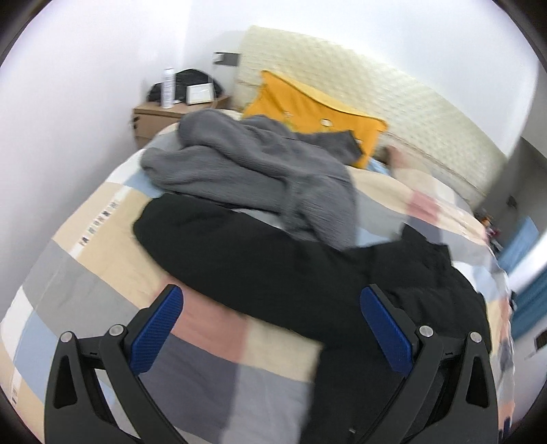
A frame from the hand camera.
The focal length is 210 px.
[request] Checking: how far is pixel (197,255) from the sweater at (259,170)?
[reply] Going straight from pixel (197,255) to the sweater at (259,170) covers 0.275 meters.
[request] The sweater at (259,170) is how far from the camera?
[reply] The sweater at (259,170) appears at a camera distance of 0.515 meters.
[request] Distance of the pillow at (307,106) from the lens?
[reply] The z-distance from the camera to the pillow at (307,106) is 0.824 meters.
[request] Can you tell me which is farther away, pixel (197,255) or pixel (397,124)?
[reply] Checking pixel (197,255) against pixel (397,124), the farther from the camera turns out to be pixel (397,124).
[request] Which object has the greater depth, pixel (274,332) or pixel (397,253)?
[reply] Comparing pixel (397,253) and pixel (274,332), the more distant object is pixel (397,253).
